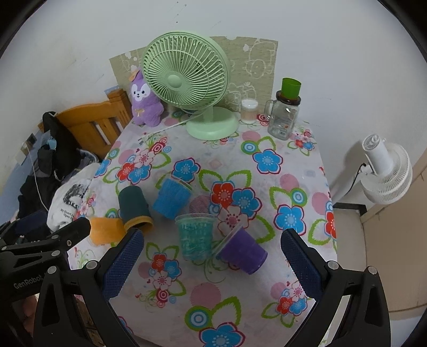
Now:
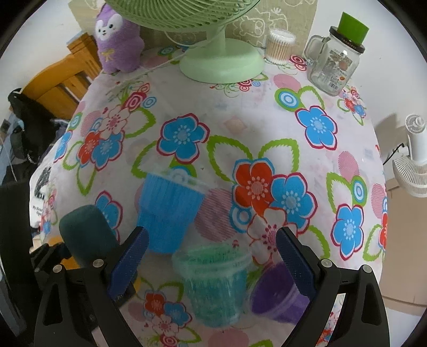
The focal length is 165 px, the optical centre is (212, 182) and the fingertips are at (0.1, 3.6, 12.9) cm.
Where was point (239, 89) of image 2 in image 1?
[220, 143]
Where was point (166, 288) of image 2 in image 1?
[168, 250]
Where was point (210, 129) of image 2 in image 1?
[201, 166]
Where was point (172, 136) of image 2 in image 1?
[180, 169]
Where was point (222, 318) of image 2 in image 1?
[197, 252]
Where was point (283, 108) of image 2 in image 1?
[245, 153]
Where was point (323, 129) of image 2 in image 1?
[271, 162]
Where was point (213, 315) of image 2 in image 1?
[192, 249]
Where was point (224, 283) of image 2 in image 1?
[198, 225]
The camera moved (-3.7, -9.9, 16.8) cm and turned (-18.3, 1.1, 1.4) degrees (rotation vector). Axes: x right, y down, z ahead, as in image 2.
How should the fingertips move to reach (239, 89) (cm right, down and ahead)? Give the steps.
Same point in image 1: (220, 143)
Lens distortion: too large to triangulate
Depth: about 24.8 cm
Right of the camera: about 4.7 cm
Down from the camera: about -16.1 cm
Offset = (right, down, depth) - fingertips = (4.7, -16.1, 24.8) - (0.1, 3.6, 12.9) = (4.6, -19.7, 11.9) cm
Between the fingers? no
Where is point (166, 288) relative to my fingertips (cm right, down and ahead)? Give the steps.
Same point in image 1: (168, 250)
Lens distortion: too large to triangulate
Depth: about 17.4 cm
Right of the camera: about -5.9 cm
Down from the camera: about 13.6 cm
Offset = (right, down, depth) - fingertips = (-5.9, 13.6, 17.4) - (0.1, 3.6, 12.9) = (-6.0, 10.0, 4.5) cm
Between the fingers? no
